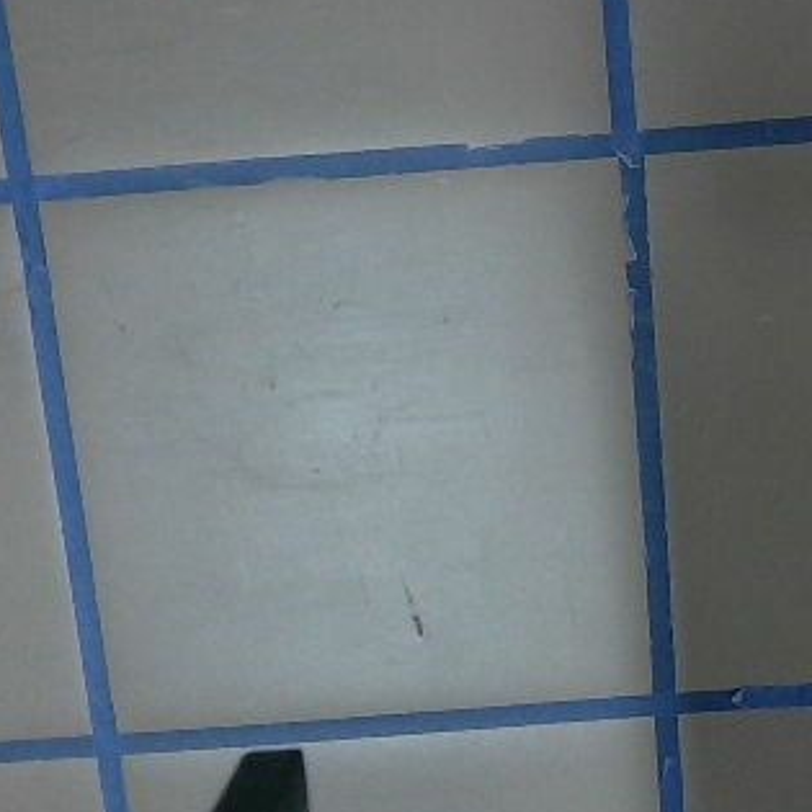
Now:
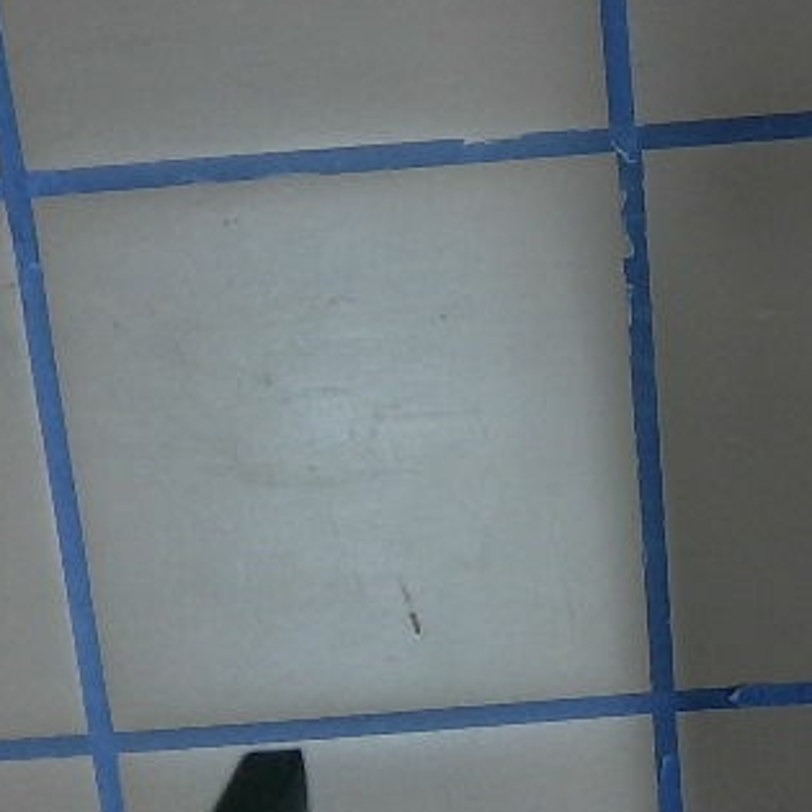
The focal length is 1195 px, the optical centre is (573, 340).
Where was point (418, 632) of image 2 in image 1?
[421, 634]
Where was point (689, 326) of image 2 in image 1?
[691, 329]
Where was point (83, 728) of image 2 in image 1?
[88, 730]
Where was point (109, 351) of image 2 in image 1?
[114, 354]
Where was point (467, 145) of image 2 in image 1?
[470, 150]
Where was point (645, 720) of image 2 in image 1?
[647, 722]
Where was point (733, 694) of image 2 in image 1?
[735, 696]
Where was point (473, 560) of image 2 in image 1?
[475, 563]
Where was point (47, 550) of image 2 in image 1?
[52, 552]
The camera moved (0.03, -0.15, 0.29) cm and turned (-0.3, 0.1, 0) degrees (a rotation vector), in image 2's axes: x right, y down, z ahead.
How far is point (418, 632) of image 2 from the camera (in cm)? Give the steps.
In image 1: (421, 634)
Lens distortion: small
With the camera's turn undone = (421, 634) rotated by (0.3, -0.1, 0) degrees = (419, 627)
Parallax in y = 627 − 632 = -5 px, too small to triangulate
Depth ≈ 50.2 cm
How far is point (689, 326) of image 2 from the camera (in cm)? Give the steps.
In image 1: (691, 329)
Lens distortion: small
With the camera's turn undone = (691, 329) rotated by (0.3, -0.1, 0) degrees = (689, 323)
Parallax in y = 323 − 326 = -3 px, too small to triangulate
Depth ≈ 47.8 cm
